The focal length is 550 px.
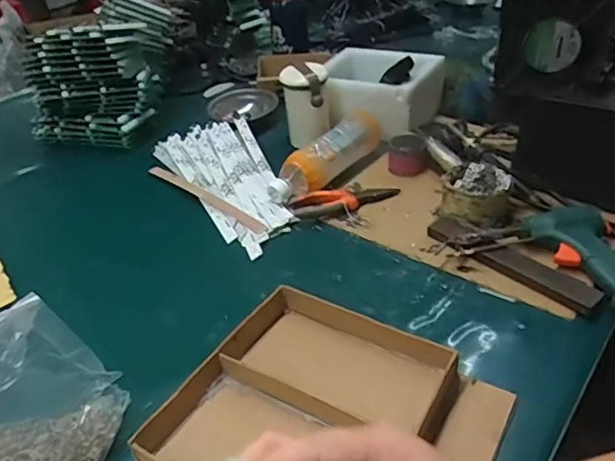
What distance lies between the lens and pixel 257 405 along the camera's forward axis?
498 mm

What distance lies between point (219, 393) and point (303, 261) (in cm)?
20.3

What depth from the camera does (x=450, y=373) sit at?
48.4cm

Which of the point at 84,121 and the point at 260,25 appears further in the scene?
the point at 260,25

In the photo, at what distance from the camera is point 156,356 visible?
0.569 m

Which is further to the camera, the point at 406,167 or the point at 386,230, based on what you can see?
the point at 406,167

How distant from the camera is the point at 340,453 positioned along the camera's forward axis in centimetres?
23.0

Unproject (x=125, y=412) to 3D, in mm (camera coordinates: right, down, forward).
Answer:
(-170, 171, 511)

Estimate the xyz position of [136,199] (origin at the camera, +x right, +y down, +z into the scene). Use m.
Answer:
(-0.262, -0.048, 0.835)

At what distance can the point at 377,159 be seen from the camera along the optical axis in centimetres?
82.4

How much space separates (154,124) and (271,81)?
0.235 metres

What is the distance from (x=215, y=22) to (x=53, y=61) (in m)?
0.470

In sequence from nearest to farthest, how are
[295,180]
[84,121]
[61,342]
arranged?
[61,342]
[295,180]
[84,121]

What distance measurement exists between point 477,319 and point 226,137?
1.696ft

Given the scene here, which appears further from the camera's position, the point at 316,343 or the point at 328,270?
the point at 328,270

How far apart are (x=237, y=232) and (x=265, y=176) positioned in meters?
0.133

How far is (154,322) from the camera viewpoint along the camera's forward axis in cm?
61.2

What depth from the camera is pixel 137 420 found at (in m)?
0.513

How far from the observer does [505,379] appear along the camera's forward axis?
0.539 m

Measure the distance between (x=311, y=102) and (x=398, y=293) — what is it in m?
0.375

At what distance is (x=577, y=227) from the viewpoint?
2.006 ft

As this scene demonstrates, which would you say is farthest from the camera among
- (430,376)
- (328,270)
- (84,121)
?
(84,121)

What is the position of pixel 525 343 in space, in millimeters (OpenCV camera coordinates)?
(219, 114, 548)
